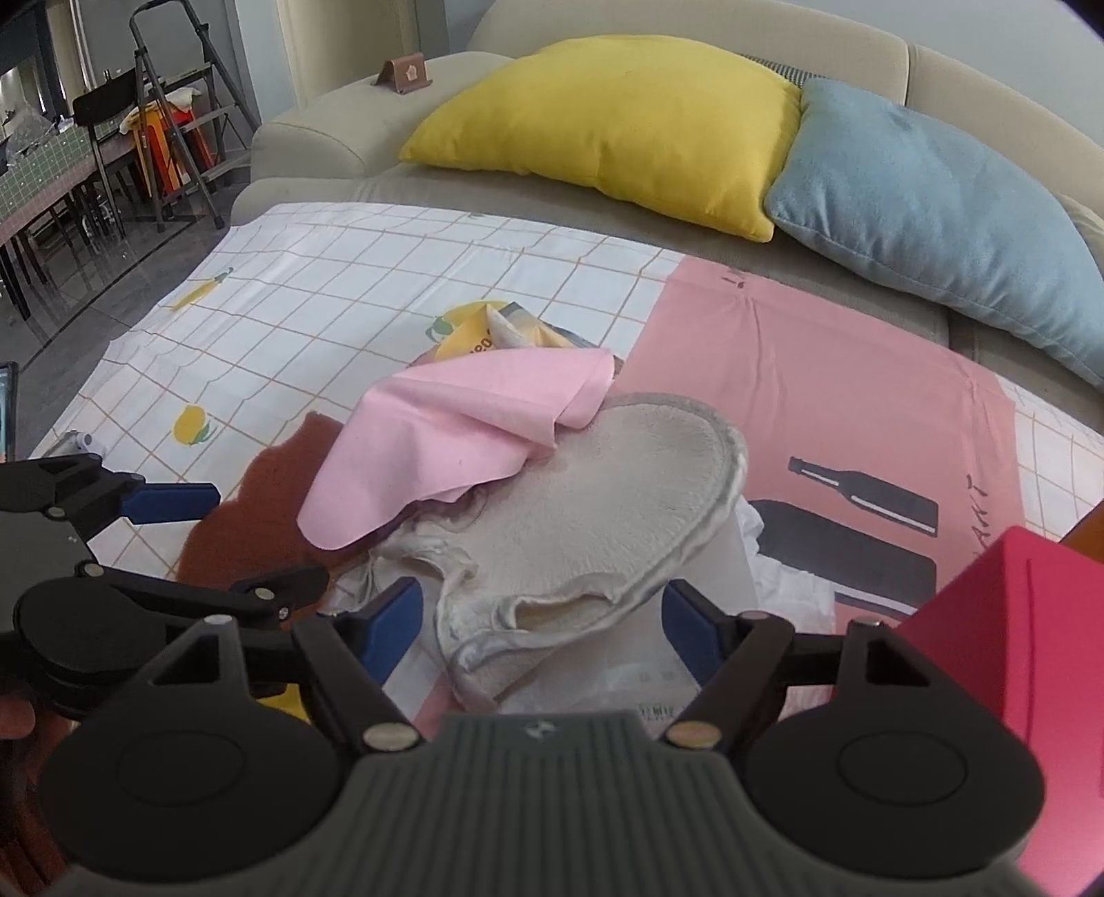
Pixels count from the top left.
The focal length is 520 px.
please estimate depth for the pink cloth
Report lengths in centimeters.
22.2cm
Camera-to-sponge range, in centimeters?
21.5cm
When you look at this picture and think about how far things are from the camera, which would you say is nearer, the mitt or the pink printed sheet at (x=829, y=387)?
the mitt
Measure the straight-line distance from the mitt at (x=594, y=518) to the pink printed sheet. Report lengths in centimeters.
20.4cm
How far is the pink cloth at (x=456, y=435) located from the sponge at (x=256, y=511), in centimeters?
10.3cm
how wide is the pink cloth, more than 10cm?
no
